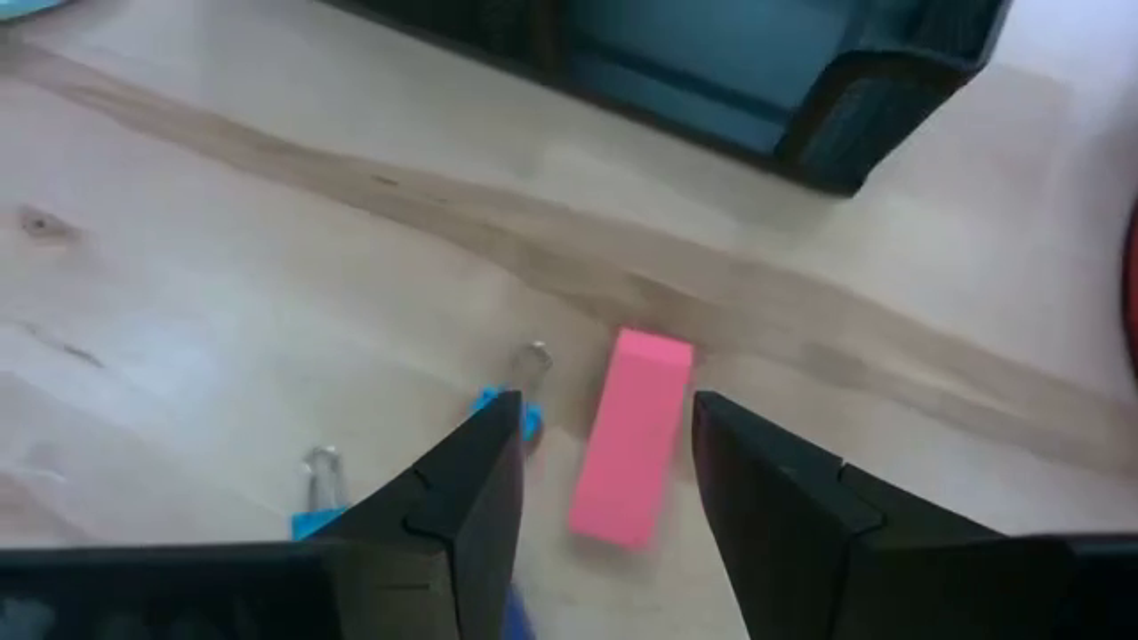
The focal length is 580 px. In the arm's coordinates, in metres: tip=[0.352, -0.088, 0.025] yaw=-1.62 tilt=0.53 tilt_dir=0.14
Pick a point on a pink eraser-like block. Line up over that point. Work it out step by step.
Pink eraser-like block: pixel (623, 482)
Where the gripper would land: (625, 414)
Gap right in the image: about -0.001 m
Gap up in the image: about -0.015 m
Image right, in the arm's axes = (cos(yaw), sin(yaw)) = (cos(-1.62), sin(-1.62)) = (-0.049, -0.999)
Image up, in the arm's axes = (-sin(yaw), cos(yaw)) = (0.999, -0.049)
Move = gap right * image right + gap up * image up = -0.001 * (-0.049, -0.999) + (-0.015) * (0.999, -0.049) = (-0.015, 0.002) m
New position = tip + move = (0.352, -0.088) + (-0.015, 0.002) = (0.337, -0.086) m
Length of the move = sqrt((-0.015)^2 + 0.002^2) = 0.015 m
Lined up to begin with (within 0.02 m)? 0.015 < 0.02, so yes
